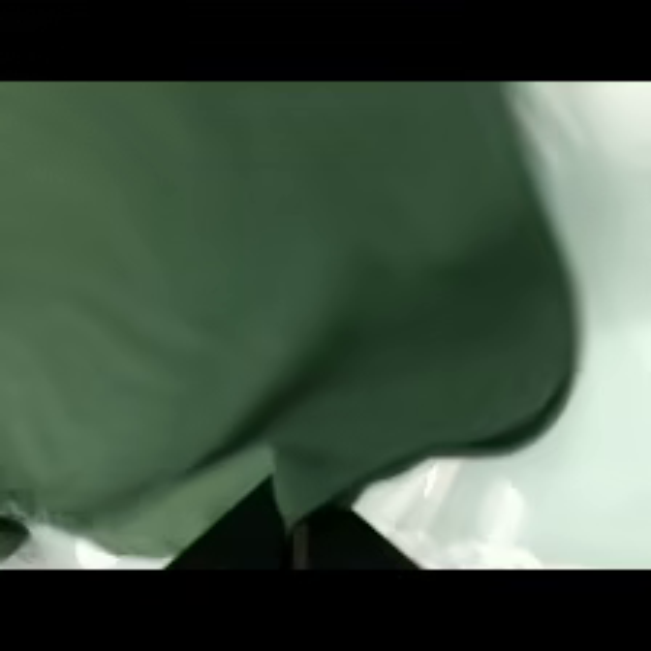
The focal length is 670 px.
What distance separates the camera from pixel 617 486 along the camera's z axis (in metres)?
0.20

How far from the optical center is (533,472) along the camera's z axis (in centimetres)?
21.0

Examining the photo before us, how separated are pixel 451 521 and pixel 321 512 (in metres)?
0.10

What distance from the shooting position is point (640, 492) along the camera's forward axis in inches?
7.53

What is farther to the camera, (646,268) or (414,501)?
(414,501)

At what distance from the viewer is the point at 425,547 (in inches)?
9.98

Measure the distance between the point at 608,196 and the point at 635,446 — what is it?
2.83 inches

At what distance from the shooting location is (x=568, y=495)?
0.21 meters

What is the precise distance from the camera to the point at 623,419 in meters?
0.18

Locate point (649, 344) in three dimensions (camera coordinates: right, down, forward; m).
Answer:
(0.091, -0.004, 0.165)

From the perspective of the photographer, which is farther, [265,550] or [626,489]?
[626,489]

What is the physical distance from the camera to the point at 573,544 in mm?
214

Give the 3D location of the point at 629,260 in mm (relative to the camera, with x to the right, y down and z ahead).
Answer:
(82, -24, 158)

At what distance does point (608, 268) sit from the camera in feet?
0.53

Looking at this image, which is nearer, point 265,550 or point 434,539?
point 265,550

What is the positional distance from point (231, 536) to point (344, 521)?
2.7 cm

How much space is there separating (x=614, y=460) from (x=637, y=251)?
0.215 feet

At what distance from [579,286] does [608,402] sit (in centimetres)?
3.4

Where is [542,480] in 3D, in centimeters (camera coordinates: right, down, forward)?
(8.1, 3.7, 20.9)

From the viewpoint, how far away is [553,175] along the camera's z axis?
16.3cm

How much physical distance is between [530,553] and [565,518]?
2.3cm
